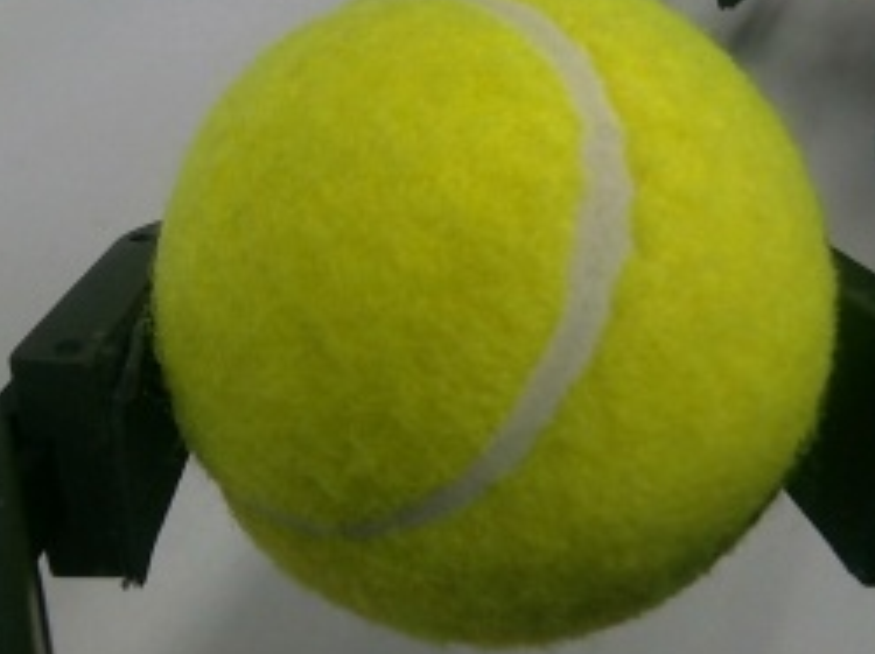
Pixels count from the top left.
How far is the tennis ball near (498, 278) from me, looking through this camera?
4.3 cm
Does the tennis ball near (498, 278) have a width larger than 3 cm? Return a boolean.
True
